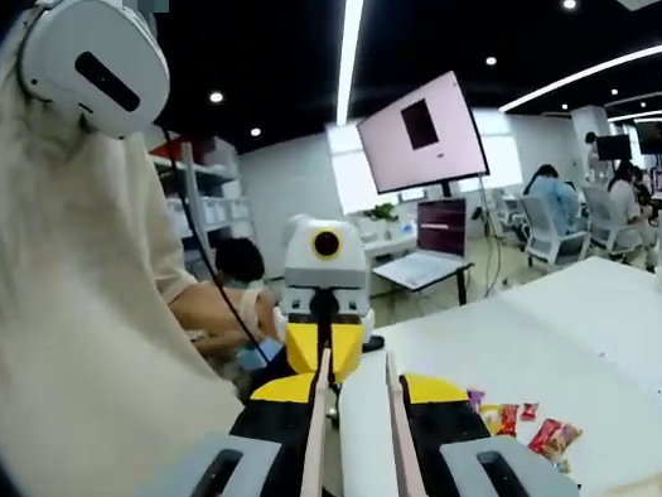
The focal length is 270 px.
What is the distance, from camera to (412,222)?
271.7 cm

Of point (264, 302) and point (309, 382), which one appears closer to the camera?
point (309, 382)

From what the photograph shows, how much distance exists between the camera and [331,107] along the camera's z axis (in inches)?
161.92

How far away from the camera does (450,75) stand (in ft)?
2.062

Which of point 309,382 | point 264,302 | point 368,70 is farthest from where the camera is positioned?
point 368,70

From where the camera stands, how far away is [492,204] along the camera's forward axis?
14.134 ft

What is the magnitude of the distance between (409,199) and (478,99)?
258.0 centimetres

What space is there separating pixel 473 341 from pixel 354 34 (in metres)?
2.268

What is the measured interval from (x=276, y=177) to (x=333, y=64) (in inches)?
93.80

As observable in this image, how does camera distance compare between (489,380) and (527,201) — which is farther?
(527,201)

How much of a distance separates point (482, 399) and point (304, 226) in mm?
467

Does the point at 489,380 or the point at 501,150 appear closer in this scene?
the point at 489,380

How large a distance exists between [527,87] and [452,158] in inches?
188.27

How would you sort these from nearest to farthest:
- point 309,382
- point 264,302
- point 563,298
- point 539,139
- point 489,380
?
point 309,382 → point 264,302 → point 489,380 → point 563,298 → point 539,139

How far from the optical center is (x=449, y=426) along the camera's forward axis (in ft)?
0.198

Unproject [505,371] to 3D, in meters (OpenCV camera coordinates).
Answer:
(0.369, 0.269, 0.444)

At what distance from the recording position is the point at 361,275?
0.247m

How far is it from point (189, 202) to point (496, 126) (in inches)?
215.25

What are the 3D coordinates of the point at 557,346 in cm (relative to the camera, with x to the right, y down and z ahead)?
(53.0, 23.5, 43.1)

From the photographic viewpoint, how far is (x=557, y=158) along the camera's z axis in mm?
4030

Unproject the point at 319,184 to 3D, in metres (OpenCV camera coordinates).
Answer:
(-0.215, -1.140, 4.714)

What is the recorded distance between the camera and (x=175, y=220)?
172.9 cm

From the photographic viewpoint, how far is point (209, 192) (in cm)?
315.7
